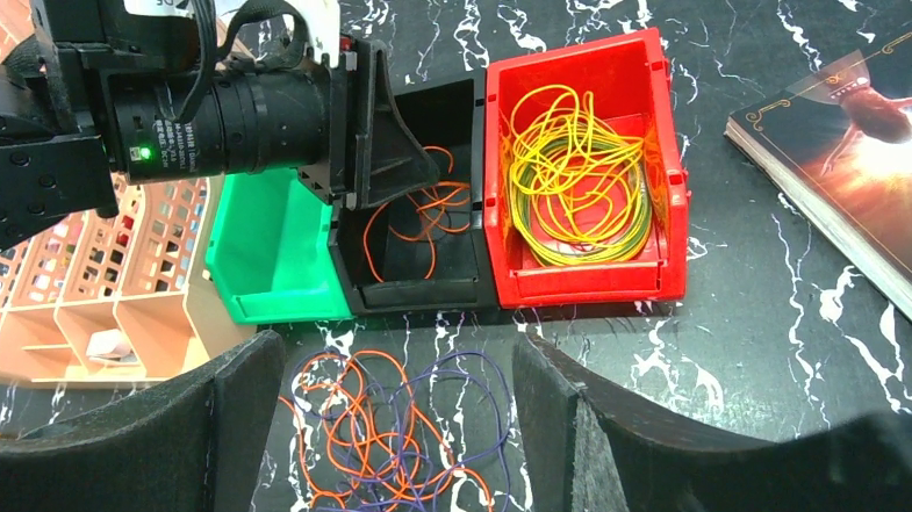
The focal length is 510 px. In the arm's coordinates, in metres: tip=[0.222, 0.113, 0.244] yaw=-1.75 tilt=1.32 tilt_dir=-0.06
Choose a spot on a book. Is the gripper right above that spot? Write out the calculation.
Book: pixel (824, 134)
Going straight down, the gripper lands at: (542, 435)
Error right in the image ≈ 0.211 m
Error up in the image ≈ 0.181 m
Image right, in the arm's axes = (cos(yaw), sin(yaw)) = (cos(-1.75), sin(-1.75)) = (-0.178, -0.984)
Image up, in the arm's axes = (-sin(yaw), cos(yaw)) = (0.984, -0.178)
Move = error right * image right + error up * image up = 0.211 * (-0.178, -0.984) + 0.181 * (0.984, -0.178) = (0.141, -0.240) m
Goal = tip + move = (0.222, 0.113) + (0.141, -0.240) = (0.363, -0.127) m
Length of the move = sqrt(0.141^2 + (-0.240)^2) = 0.278 m
Lined up (within 0.02 m)? 0.278 >= 0.02, so no
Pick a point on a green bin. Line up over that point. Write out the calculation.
Green bin: pixel (270, 264)
Going straight down, the gripper lands at: (542, 435)
Error right in the image ≈ -0.240 m
Error up in the image ≈ 0.172 m
Image right, in the arm's axes = (cos(yaw), sin(yaw)) = (cos(-1.75), sin(-1.75)) = (-0.178, -0.984)
Image up, in the arm's axes = (-sin(yaw), cos(yaw)) = (0.984, -0.178)
Move = error right * image right + error up * image up = -0.240 * (-0.178, -0.984) + 0.172 * (0.984, -0.178) = (0.212, 0.206) m
Goal = tip + move = (0.222, 0.113) + (0.212, 0.206) = (0.434, 0.319) m
Length of the move = sqrt(0.212^2 + 0.206^2) = 0.296 m
Lined up already (within 0.02 m)? 0.296 >= 0.02, so no
